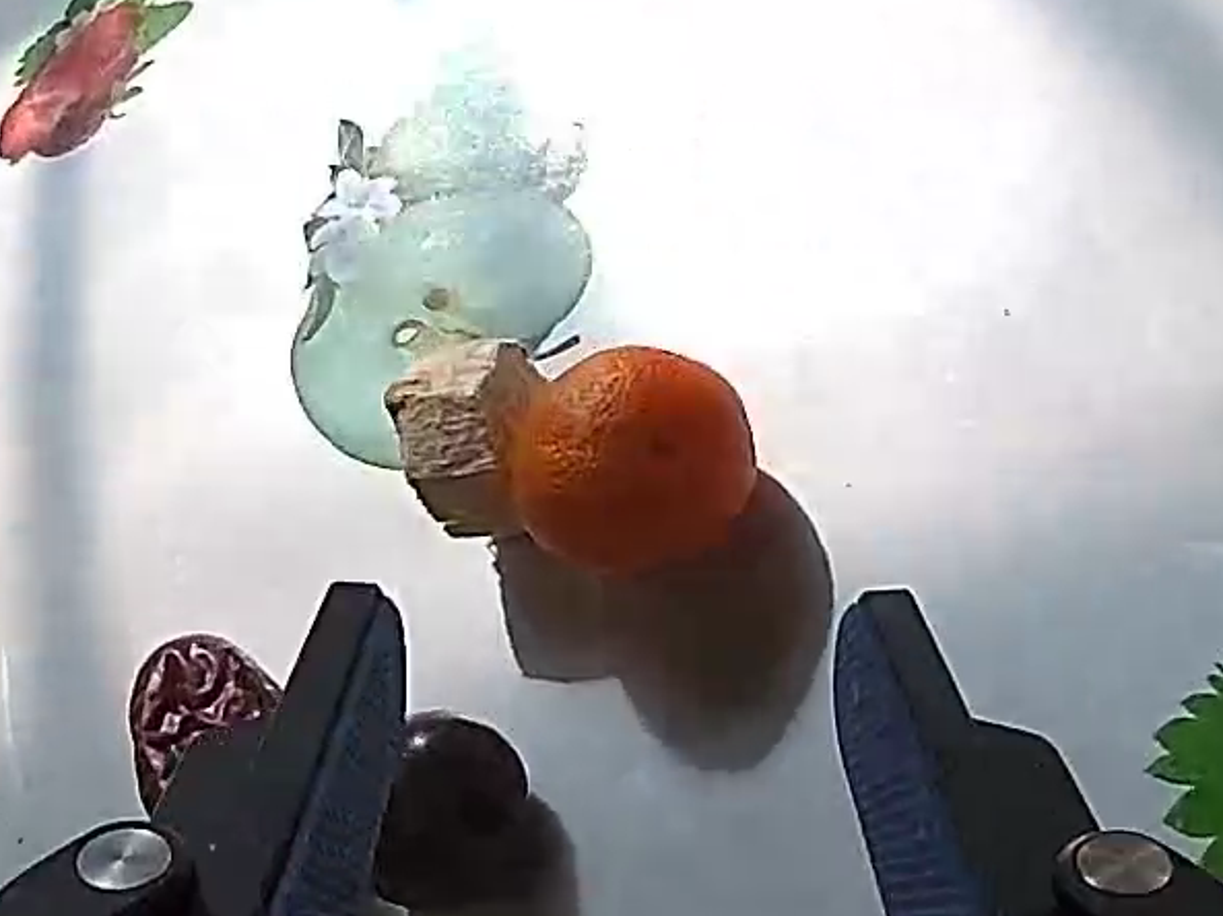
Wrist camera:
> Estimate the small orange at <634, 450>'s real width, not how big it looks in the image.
around 1.3 inches
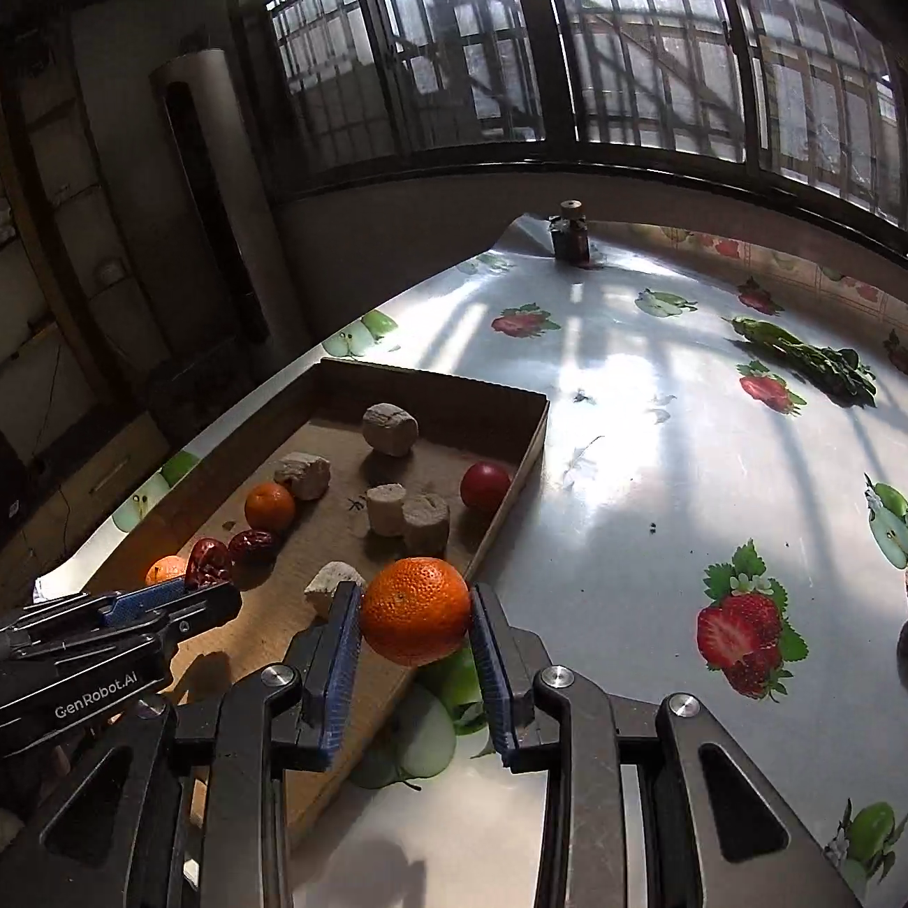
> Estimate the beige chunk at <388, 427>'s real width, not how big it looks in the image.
around 1.5 inches
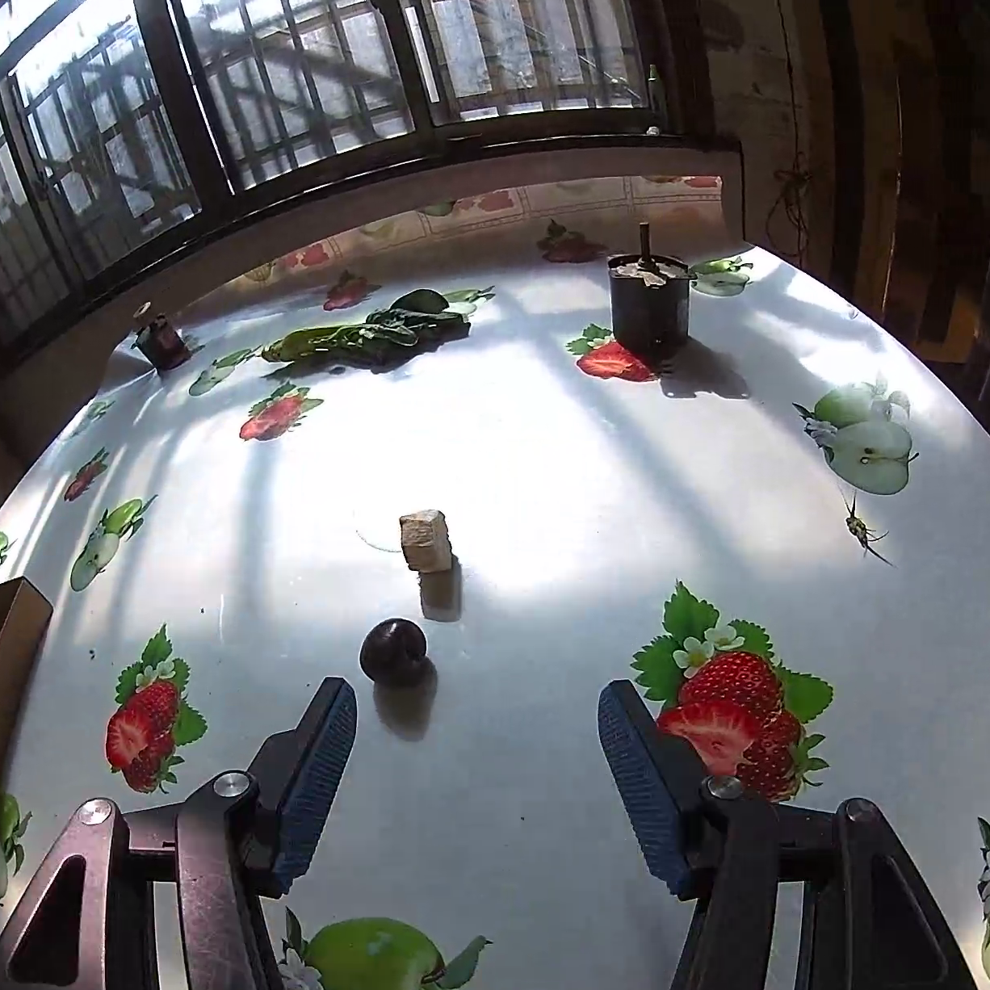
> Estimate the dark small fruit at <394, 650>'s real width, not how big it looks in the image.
around 1.0 inches
